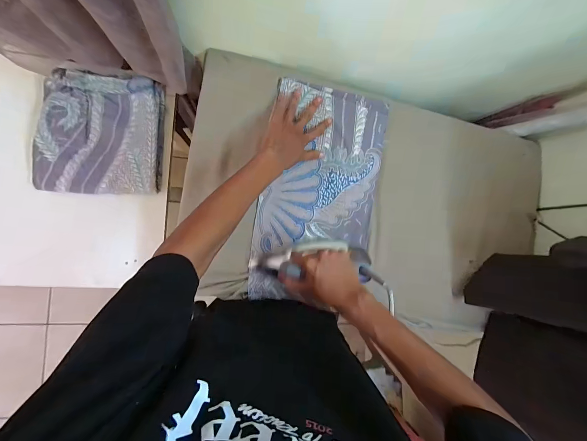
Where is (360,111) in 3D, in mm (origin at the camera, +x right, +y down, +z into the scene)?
(140, -228, 557)

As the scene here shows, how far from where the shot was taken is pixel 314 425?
253 millimetres

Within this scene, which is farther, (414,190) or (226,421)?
(414,190)

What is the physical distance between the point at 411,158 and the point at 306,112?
32.7cm

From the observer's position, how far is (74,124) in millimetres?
566

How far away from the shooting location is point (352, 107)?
0.56 metres

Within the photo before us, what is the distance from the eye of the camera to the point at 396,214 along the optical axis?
713mm

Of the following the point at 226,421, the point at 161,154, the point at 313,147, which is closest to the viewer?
the point at 226,421

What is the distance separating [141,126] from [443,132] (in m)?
0.69

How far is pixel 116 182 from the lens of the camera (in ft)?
1.89

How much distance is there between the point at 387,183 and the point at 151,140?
1.957 feet

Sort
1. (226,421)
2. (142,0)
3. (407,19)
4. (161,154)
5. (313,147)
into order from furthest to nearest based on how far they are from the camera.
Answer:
(407,19), (161,154), (313,147), (142,0), (226,421)

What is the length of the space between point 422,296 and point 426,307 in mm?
27

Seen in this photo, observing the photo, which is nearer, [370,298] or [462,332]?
[370,298]

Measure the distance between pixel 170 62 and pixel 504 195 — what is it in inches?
29.63

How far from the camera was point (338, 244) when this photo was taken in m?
0.55

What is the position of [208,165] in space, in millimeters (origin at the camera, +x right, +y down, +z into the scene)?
(-165, -106, 515)

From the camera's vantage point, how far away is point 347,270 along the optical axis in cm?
43.1

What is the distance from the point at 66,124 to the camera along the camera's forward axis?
563 millimetres

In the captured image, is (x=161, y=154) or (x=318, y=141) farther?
(x=161, y=154)

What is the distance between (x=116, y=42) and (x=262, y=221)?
0.39 m

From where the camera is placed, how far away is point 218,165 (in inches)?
20.48

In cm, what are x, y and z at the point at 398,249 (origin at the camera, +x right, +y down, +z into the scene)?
(27.3, 7.4, 69.3)
